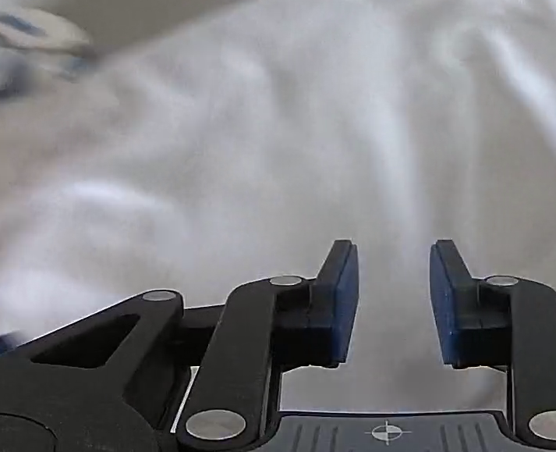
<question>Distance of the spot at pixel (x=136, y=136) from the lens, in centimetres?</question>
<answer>Close to 22.5 cm.</answer>
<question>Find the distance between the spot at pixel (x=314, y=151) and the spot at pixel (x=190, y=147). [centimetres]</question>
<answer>That's roughly 5.1 cm.</answer>
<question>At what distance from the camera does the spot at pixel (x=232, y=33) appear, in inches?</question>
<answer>About 9.3 in from the camera.</answer>
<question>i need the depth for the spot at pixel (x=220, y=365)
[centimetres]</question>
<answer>About 7.6 cm.</answer>
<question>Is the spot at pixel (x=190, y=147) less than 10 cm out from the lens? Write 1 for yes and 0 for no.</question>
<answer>0</answer>
